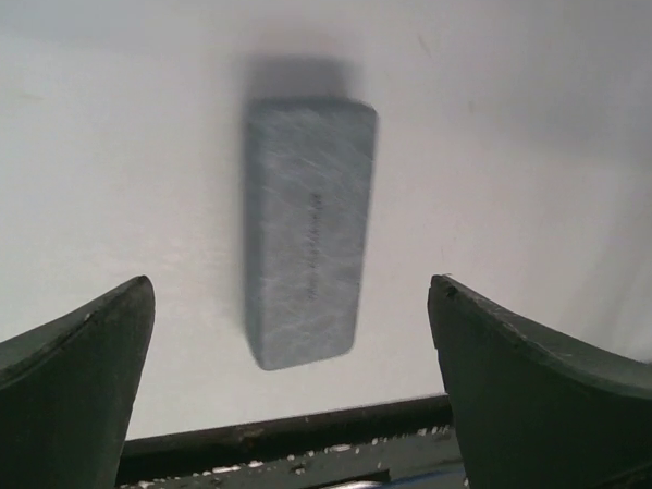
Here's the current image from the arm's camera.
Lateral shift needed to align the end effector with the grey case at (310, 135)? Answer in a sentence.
The lateral move that lines the hand up with the grey case is 0.4 inches right.
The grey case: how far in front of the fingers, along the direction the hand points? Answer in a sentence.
The forward distance from the fingertips along the gripper's pointing direction to the grey case is 4.2 inches.
